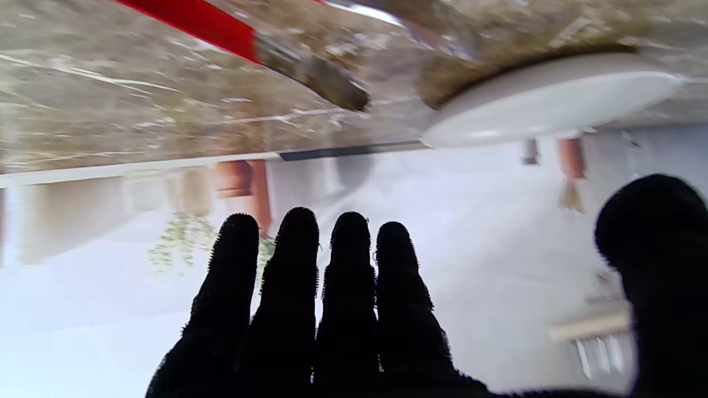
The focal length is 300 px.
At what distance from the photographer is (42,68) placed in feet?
0.686

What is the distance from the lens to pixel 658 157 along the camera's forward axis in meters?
0.766

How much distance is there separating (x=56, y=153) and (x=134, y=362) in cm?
39.4

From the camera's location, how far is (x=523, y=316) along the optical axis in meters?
0.681

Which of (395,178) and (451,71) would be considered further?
(395,178)

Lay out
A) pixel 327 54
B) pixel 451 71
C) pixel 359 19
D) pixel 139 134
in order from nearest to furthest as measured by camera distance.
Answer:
pixel 359 19, pixel 327 54, pixel 451 71, pixel 139 134

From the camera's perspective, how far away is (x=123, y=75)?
0.754 ft

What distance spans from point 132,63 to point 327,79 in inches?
5.77

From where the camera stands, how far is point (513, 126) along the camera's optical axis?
1.472 ft

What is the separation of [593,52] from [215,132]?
1.383ft

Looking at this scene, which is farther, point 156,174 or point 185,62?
point 156,174

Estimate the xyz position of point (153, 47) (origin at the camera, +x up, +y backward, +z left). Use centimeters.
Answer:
(10.0, -20.0, 12.7)

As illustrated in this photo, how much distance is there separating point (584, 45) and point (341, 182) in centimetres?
45.3

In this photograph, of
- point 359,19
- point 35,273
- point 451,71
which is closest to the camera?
point 359,19

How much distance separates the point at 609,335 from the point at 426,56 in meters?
0.827

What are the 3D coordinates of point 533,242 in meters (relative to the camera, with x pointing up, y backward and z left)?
(-0.105, -0.705, -0.443)

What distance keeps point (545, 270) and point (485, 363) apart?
0.255m

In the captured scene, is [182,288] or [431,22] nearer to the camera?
[431,22]

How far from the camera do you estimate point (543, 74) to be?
0.885 feet

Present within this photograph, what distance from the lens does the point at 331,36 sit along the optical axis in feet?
0.684

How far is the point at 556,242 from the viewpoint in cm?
71.4

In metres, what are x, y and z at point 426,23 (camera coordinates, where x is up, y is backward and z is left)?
(0.118, -0.203, -0.055)

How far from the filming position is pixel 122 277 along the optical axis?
0.567 metres
